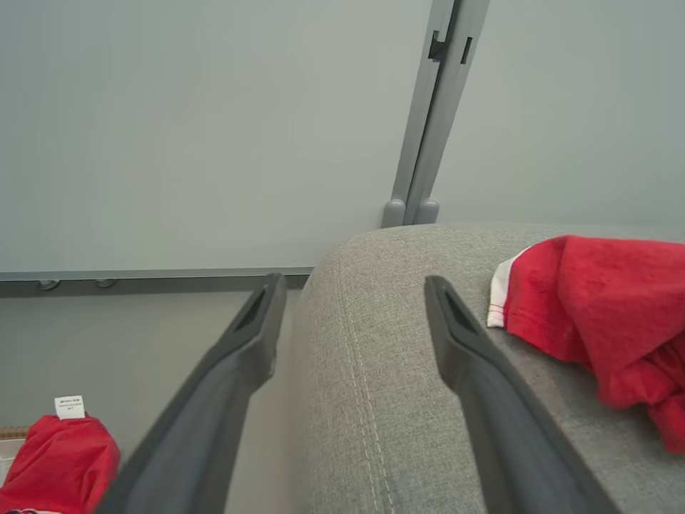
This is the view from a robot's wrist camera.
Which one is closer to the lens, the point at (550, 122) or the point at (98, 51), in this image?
the point at (98, 51)
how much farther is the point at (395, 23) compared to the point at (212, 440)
around 15.6 in
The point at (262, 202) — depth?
around 23.3 in
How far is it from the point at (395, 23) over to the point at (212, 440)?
around 21.1 in
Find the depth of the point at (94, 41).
around 16.4 in
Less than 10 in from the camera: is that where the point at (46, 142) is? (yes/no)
no
